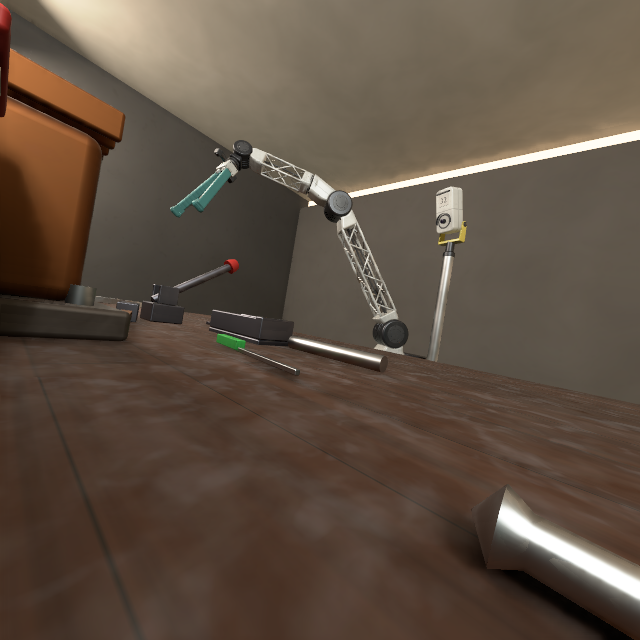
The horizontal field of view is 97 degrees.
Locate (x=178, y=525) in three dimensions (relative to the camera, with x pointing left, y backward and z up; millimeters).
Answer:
(53, -105, -78)

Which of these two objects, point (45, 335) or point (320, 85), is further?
point (320, 85)

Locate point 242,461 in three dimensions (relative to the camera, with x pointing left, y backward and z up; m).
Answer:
(0.044, -0.157, -0.079)

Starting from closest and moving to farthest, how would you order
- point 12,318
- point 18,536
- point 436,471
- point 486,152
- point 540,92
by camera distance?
1. point 18,536
2. point 436,471
3. point 12,318
4. point 540,92
5. point 486,152

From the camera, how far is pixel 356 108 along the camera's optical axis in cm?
211.3

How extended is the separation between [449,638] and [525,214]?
272.9 cm

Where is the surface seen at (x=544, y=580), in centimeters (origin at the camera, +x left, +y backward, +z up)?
(-7.7, -9.6, -8.9)

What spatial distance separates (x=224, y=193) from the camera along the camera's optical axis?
9.751 feet

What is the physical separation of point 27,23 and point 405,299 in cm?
335.5

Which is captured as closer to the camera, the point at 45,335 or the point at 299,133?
the point at 45,335

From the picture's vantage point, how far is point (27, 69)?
38.5cm

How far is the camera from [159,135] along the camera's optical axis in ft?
8.077

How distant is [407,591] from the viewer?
0.094 m

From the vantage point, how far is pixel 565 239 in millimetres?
1978

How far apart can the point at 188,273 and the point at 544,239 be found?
3.052m

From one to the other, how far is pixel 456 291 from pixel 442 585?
8.500ft

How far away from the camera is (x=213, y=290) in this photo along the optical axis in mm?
3008

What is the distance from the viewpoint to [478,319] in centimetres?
227.3

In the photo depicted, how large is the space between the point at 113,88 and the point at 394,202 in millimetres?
2556

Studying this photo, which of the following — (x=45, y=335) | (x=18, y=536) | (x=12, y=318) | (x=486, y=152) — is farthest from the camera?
(x=486, y=152)

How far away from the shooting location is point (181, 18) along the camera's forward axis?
64.97 inches

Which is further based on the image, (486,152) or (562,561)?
(486,152)

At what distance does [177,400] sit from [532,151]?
121.47 inches
